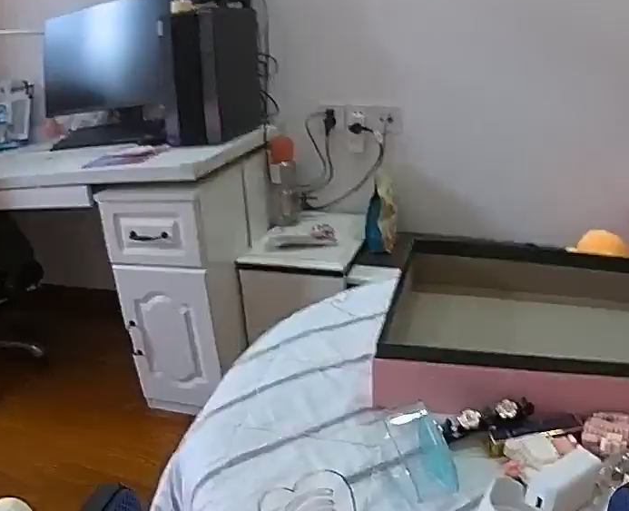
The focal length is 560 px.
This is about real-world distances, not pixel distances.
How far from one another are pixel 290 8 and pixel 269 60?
17.4 cm

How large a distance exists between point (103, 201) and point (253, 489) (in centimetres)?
114.0

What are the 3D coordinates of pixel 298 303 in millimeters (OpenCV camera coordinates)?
(-43, 126, 1468)

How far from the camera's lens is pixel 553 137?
1.47 m

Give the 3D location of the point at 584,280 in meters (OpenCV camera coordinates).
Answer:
(0.302, 0.022, 0.575)

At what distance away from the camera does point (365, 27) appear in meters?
1.52

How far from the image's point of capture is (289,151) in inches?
63.29

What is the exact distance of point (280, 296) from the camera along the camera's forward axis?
1474 mm

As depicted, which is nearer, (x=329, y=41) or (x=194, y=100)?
(x=194, y=100)

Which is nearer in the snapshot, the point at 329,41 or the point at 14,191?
the point at 14,191

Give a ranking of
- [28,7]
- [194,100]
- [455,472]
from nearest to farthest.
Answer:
[455,472], [194,100], [28,7]

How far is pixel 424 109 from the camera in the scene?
155.4 cm

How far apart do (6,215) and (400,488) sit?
186.8cm

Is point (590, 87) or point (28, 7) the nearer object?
point (590, 87)

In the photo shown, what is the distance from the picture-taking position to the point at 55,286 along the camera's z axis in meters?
2.25

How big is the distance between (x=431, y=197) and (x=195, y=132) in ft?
2.32

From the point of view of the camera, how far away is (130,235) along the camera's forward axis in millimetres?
1351

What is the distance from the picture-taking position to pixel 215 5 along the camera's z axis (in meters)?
1.33

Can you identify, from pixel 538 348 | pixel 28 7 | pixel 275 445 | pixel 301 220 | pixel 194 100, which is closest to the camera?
pixel 275 445

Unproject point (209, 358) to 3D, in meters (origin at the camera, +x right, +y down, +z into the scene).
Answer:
(-0.279, 0.264, 1.435)

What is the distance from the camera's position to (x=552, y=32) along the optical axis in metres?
1.36

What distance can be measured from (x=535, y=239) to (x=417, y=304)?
1.14 meters

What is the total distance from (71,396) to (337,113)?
1.21m
